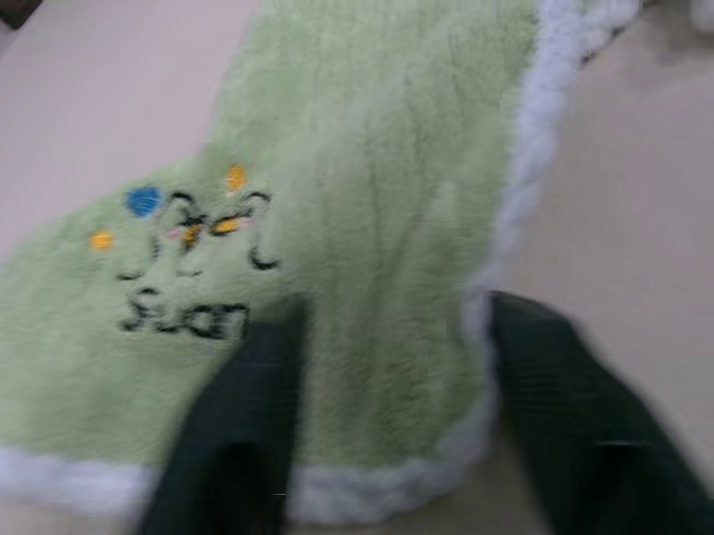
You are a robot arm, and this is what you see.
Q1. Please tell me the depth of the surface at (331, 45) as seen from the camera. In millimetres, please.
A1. 148

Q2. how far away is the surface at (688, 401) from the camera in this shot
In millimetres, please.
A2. 75

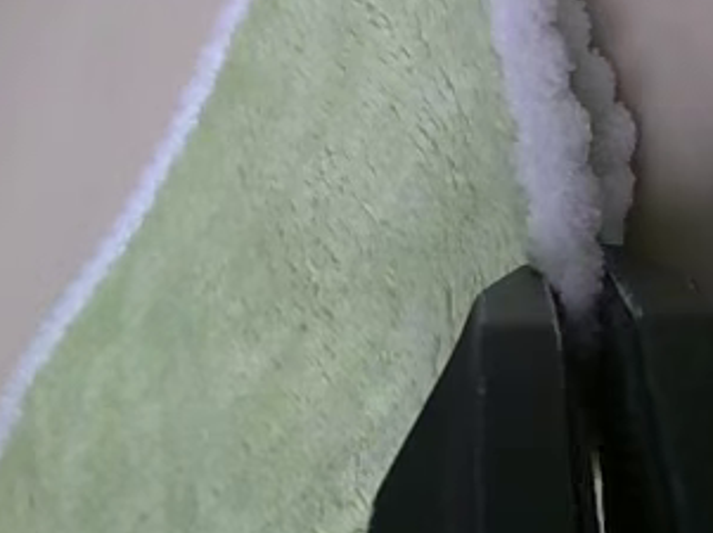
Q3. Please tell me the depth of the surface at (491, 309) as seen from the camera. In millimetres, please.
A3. 77

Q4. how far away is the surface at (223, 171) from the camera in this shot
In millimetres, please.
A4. 166

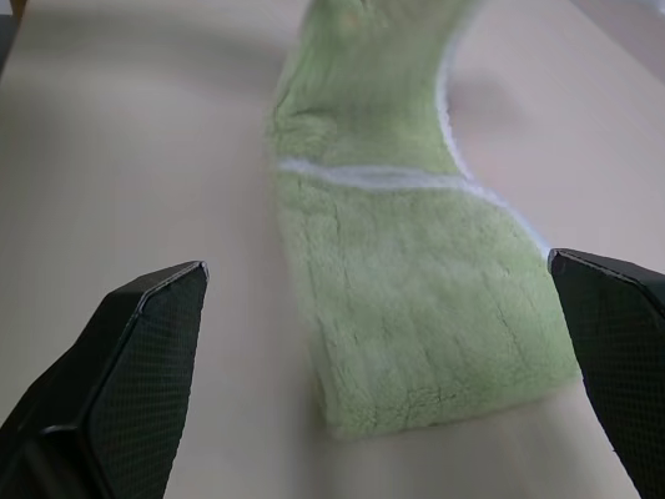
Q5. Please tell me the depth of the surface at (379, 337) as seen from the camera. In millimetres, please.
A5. 193

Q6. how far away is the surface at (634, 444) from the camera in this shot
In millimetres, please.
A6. 75

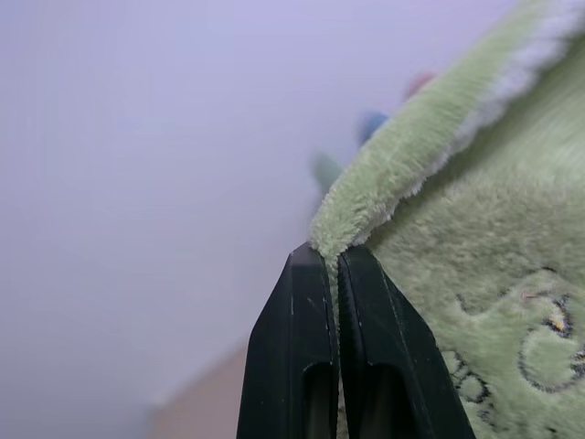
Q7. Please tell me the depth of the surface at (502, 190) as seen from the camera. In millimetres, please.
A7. 94

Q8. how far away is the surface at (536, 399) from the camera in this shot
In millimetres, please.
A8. 91

